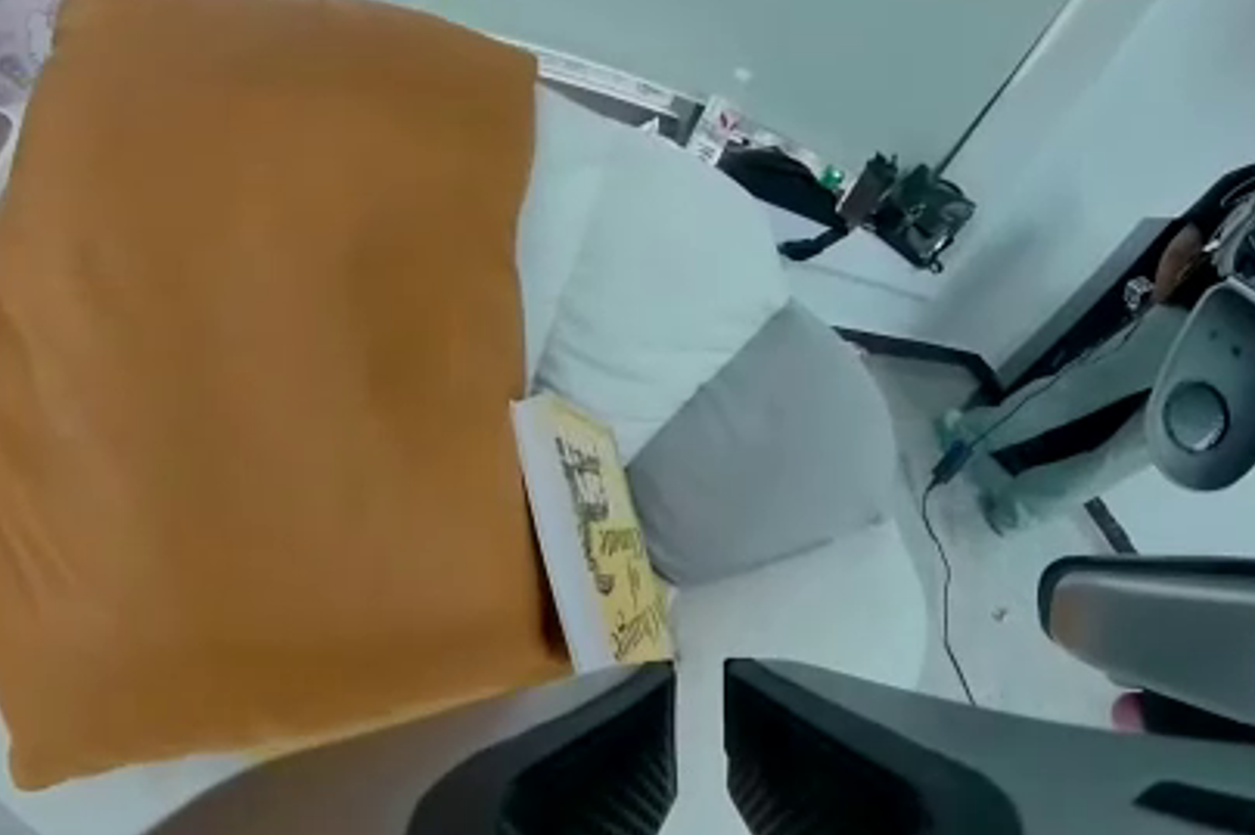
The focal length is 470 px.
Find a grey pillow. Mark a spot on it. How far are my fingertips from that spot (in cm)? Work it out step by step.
Where the fingertips would meet: at (726, 652), depth ≈ 11.0 cm
Grey pillow: at (775, 464), depth ≈ 46.8 cm
Forward = object depth - fingertip depth = 46.8 - 11.0 = 35.8 cm
Right of the fingertips ≈ 7.3 cm
Down from the fingertips ≈ -2.6 cm
Straight-line distance = √(forward² + right² + down²) = √(35.8² + 7.3² + (-2.6)²) = 36.6 cm
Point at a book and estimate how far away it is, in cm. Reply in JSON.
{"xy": [610, 597], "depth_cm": 32.1}
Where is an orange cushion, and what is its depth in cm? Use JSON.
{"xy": [278, 315], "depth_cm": 17.8}
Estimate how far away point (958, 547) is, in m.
1.213
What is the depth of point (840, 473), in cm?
46.8
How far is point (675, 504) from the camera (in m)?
0.487
